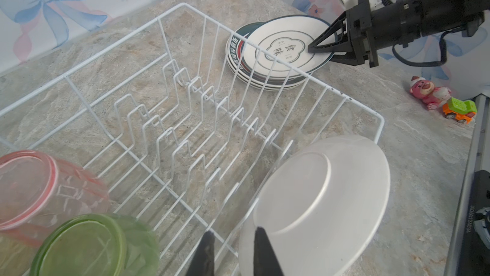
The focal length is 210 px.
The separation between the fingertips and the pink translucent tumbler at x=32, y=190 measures 0.19 m.
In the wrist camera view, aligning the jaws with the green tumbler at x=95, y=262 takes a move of 0.10 m left and 0.07 m down.
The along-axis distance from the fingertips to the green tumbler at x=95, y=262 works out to 0.04 m.
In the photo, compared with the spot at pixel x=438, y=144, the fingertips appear lower.
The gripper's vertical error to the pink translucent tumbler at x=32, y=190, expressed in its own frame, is 0.04 m down.
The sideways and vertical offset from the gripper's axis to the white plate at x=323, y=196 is 0.08 m right and 0.04 m down.
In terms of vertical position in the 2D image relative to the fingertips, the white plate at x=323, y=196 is further up.
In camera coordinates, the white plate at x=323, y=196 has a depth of 0.17 m.
